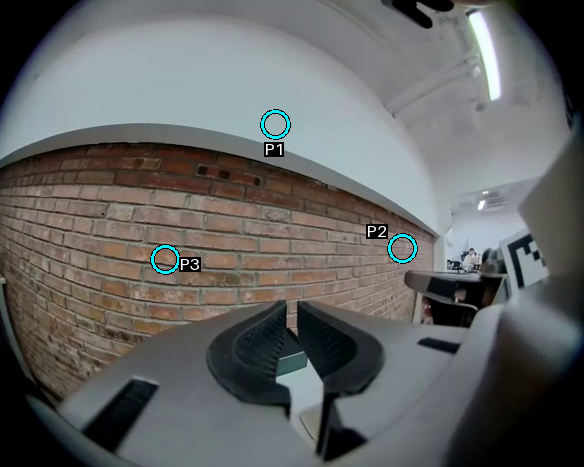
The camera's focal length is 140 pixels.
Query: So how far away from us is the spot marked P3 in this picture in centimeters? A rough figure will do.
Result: 33 cm.
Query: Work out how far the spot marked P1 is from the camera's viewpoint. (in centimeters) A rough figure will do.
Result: 38 cm.
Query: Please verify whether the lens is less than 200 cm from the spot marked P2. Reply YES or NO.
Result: YES.
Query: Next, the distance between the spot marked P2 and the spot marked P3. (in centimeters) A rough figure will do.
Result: 154 cm.
